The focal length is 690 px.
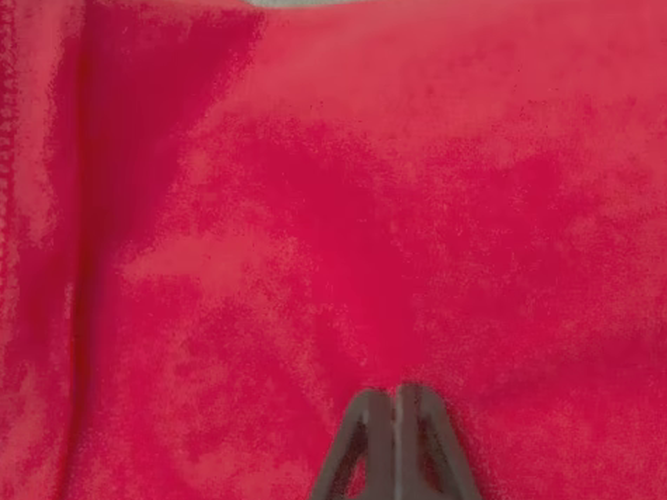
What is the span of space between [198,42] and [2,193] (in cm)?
5.0

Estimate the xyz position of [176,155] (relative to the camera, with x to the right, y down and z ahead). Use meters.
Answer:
(-0.033, -0.019, 0.151)

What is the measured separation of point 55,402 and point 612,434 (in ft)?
0.360

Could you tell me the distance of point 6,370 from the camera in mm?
144

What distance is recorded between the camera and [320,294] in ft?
0.391

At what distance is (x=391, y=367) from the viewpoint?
110 millimetres

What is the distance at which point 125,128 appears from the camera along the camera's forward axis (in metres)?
0.153

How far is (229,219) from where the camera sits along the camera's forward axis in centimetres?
13.6

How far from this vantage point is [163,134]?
15.3 cm

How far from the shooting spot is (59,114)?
146mm

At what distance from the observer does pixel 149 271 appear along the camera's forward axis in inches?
5.66

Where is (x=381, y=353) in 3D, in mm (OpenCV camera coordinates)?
(8, 17, 112)

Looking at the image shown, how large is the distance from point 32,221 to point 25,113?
0.071ft

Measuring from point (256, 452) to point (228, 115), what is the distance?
0.229 feet

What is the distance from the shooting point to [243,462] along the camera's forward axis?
0.111m

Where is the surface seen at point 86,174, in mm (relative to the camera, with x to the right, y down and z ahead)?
(-52, -15, 152)
